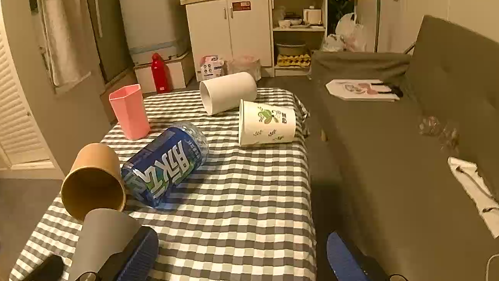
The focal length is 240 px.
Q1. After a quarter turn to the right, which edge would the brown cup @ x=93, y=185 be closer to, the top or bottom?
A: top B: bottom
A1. A

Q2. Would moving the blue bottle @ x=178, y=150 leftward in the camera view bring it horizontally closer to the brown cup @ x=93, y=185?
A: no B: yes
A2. B

